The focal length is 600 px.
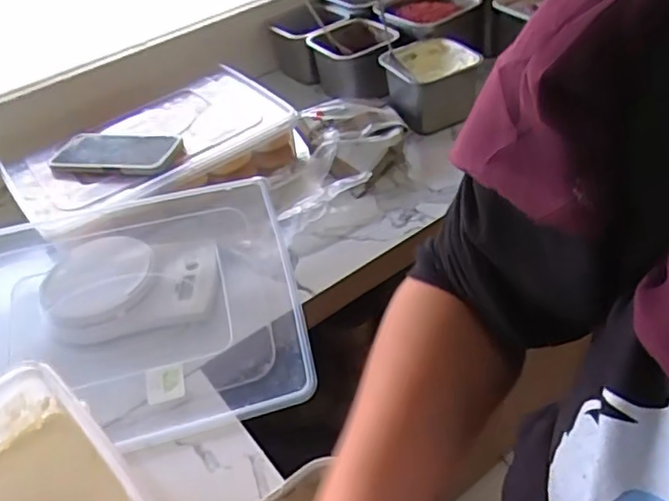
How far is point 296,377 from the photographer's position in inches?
22.48

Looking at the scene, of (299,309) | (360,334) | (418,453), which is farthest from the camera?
(360,334)

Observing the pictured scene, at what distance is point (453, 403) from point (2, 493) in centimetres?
34.4

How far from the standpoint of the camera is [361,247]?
2.282 feet

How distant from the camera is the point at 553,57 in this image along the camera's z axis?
20.7cm

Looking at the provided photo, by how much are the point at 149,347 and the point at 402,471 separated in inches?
15.21

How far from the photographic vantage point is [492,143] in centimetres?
25.4

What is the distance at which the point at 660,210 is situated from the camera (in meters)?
0.212

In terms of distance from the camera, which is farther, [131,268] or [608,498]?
[131,268]

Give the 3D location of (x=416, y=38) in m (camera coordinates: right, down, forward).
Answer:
(0.116, -0.300, 0.855)

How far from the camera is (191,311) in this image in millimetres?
639

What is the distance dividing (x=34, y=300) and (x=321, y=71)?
20.95 inches

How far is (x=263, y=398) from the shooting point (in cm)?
55.6

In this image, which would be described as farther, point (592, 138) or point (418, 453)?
point (418, 453)

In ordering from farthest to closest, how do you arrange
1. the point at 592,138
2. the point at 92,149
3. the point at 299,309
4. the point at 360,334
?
the point at 360,334
the point at 92,149
the point at 299,309
the point at 592,138

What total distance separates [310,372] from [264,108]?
481mm

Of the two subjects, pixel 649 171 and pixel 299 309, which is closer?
pixel 649 171

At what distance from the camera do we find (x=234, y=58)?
38.95 inches

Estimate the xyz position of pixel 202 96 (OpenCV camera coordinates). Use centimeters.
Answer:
(-20.2, -23.6, 92.5)

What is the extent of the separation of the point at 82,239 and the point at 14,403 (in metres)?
0.265

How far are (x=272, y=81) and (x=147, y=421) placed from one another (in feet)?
2.162

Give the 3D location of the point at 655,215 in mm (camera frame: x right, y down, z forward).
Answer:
(113, -12, 213)

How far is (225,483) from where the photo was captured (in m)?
0.511
